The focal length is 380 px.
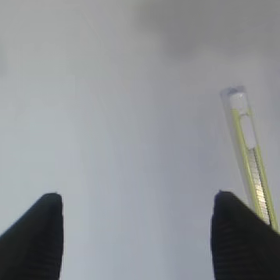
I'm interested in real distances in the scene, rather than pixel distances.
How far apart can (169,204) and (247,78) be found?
12.7 cm

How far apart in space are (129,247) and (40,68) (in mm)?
166

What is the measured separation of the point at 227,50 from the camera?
33.0 centimetres

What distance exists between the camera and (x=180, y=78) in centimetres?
32.6

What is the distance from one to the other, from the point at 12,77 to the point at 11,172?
7.8 centimetres

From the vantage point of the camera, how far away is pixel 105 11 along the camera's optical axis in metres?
0.315

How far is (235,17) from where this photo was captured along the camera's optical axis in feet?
1.079

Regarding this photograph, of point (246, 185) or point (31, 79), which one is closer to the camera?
point (31, 79)

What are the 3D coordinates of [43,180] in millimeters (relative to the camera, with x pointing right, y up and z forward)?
(-79, -34, 316)

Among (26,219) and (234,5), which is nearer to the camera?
(26,219)

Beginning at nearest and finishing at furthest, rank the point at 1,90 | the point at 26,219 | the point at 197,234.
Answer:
the point at 26,219 → the point at 1,90 → the point at 197,234

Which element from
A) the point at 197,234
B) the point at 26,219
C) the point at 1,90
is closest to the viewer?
the point at 26,219

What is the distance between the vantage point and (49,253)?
0.104 m

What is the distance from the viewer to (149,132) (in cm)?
32.5

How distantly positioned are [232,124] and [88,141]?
12.4 cm

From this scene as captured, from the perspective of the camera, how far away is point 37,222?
0.319ft

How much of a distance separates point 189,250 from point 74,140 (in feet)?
0.443

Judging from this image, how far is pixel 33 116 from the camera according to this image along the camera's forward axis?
312 mm

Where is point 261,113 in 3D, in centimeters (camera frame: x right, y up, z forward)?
(10.5, 2.4, 33.7)

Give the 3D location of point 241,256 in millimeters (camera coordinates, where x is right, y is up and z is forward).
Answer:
(24, -28, 95)

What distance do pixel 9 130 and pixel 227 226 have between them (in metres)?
0.246

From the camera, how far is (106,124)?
32.0 cm
